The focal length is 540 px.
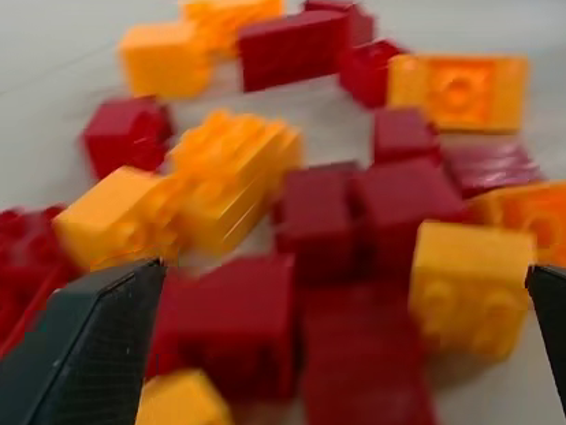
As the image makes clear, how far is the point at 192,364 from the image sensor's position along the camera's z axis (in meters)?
0.13

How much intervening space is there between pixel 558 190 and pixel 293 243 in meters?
0.08

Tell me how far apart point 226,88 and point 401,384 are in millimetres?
216

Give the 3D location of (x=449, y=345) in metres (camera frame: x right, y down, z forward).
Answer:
(0.046, 0.037, 0.145)

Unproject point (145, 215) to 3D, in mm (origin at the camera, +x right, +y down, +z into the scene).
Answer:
(-43, 1, 172)

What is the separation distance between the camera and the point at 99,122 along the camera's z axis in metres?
0.22

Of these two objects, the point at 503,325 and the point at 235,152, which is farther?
the point at 235,152

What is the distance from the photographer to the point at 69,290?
7.7 centimetres

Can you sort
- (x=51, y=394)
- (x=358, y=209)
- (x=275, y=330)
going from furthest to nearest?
(x=358, y=209), (x=275, y=330), (x=51, y=394)

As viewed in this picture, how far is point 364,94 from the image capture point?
0.26m

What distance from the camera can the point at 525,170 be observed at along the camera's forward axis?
0.611 feet

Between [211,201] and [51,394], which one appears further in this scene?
[211,201]

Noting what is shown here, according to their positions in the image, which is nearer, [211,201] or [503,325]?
[503,325]

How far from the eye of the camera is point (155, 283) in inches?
4.03

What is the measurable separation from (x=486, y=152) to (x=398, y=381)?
0.11 metres

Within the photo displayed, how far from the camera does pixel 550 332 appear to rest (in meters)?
0.09

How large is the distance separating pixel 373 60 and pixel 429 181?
0.11 metres

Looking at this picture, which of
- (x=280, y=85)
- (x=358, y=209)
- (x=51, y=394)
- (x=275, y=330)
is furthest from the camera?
(x=280, y=85)

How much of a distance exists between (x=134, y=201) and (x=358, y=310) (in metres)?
0.08

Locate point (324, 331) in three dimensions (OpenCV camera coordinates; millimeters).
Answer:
(11, 31, 140)

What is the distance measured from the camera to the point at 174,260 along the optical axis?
18.9 cm

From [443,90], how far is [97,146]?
146 mm

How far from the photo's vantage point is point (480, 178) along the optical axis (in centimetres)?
18.4
